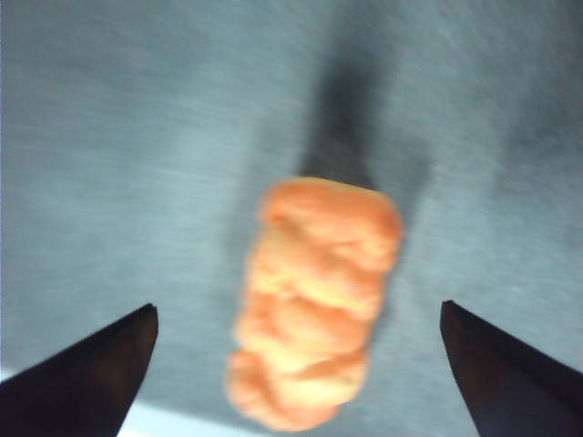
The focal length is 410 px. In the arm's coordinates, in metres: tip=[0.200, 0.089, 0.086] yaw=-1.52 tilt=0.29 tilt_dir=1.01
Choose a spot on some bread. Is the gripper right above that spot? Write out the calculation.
Bread: at (314, 300)
Going straight down, the gripper lands at: (317, 286)
Gap right in the picture ~ 0.000 m
Gap up in the picture ~ -0.006 m
Picture right, in the arm's axes = (cos(yaw), sin(yaw)) = (cos(-1.52), sin(-1.52)) = (0.051, -0.999)
Picture up, in the arm's axes = (-sin(yaw), cos(yaw)) = (0.999, 0.051)
Move = gap right * picture right + gap up * picture up = 0.000 * (0.051, -0.999) + (-0.006) * (0.999, 0.051) = (-0.006, 0.000) m
Goal = tip + move = (0.200, 0.089) + (-0.006, 0.000) = (0.194, 0.089) m
Distance to move = sqrt((-0.006)**2 + 0.000**2) = 0.006 m
Lined up (within 0.02 m)? 0.006 < 0.02, so yes
